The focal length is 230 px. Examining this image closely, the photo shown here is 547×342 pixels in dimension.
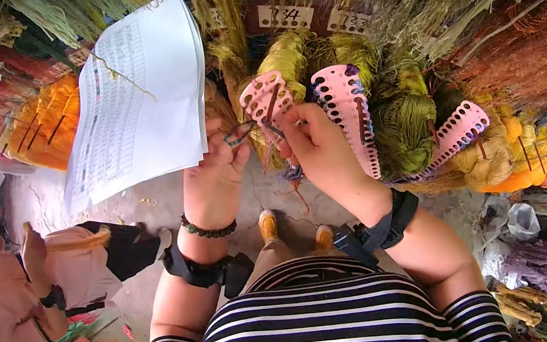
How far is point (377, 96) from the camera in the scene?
316 mm

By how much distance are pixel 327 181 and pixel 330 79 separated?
12.3 centimetres

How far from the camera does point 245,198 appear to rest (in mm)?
1279

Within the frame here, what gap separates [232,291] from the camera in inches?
10.99

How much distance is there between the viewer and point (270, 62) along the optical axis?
10.19 inches

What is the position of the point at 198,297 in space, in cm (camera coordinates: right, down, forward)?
(-10.5, 17.0, 26.0)

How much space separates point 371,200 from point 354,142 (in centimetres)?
14.9

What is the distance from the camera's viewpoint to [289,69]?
25.7cm

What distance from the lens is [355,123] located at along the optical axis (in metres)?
0.315

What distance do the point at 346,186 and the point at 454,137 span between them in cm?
26.2

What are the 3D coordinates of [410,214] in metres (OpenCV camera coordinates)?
(0.158, 0.048, 0.224)

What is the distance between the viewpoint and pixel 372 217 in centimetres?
24.1

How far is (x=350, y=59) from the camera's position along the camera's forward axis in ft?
0.918

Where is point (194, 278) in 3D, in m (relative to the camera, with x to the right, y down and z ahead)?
(-0.101, 0.132, 0.250)

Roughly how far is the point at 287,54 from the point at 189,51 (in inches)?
5.35

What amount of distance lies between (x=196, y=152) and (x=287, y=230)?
1160 millimetres

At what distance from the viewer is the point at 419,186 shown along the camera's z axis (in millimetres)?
551

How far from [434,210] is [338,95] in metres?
1.513
